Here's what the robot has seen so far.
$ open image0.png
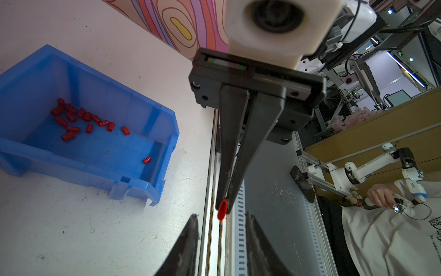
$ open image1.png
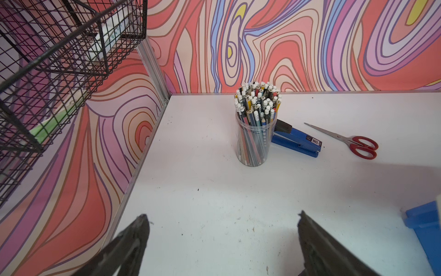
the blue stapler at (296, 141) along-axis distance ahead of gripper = 0.292 m
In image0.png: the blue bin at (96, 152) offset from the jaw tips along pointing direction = 0.190 m
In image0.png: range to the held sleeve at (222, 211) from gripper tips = 0.010 m
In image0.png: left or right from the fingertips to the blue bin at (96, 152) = left
